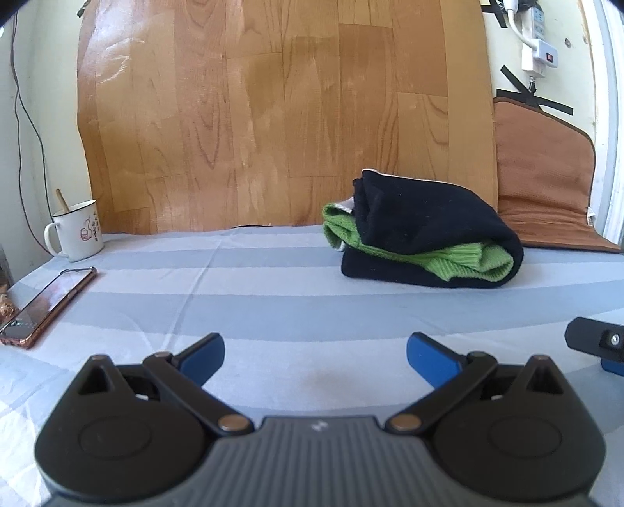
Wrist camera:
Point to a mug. 77,230
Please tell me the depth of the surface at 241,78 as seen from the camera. ~14.7 inches
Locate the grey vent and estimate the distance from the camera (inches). I don't see the grey vent anywhere in the frame.
